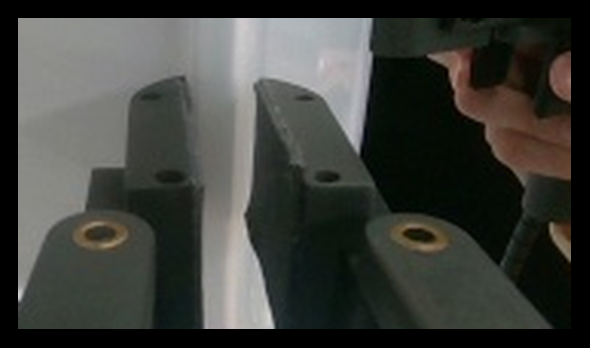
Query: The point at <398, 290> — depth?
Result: 71 mm
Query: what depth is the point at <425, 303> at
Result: 68 mm
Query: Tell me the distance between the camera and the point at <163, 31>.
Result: 123 mm
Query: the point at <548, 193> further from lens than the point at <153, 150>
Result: Yes
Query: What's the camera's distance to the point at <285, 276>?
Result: 89 mm
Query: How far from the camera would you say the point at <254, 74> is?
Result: 124 mm
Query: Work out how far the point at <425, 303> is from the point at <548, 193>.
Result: 235 mm
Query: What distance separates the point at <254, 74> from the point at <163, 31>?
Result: 19 mm
